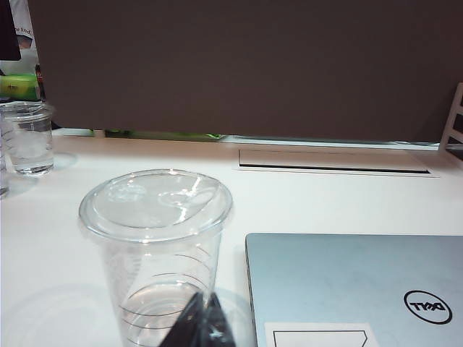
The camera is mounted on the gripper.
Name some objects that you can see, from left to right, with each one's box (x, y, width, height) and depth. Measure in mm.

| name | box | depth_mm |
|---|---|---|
| clear plastic cup | [0, 102, 54, 74] | 524 |
| dark desk divider panel | [0, 0, 21, 61] | 721 |
| dark desk divider panel | [30, 0, 433, 142] | 672 |
| silver laptop | [246, 234, 217, 113] | 314 |

